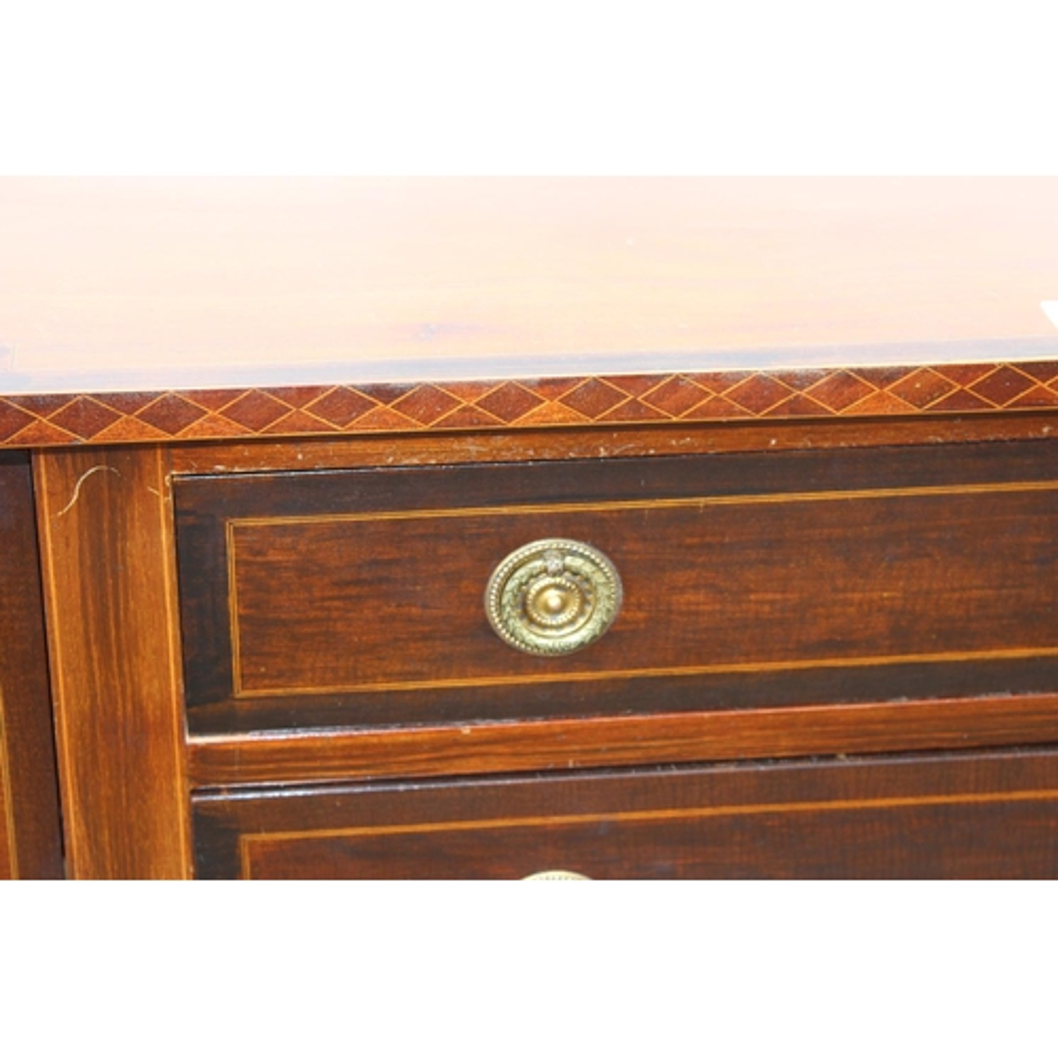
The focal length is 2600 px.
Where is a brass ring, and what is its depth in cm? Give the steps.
Pixel: (553, 597)
Opposite edges: (485, 610), (618, 582)
Span in the image = √((618 - 485)² + (610 - 582)²) = 136 px
Real span ≈ 4.9 cm
Depth = focal length · real span / span in the image = 2600 · 4.9 / 136 = 93.7 cm
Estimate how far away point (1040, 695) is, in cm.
97.9
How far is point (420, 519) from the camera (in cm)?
92.1
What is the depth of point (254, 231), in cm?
108.2
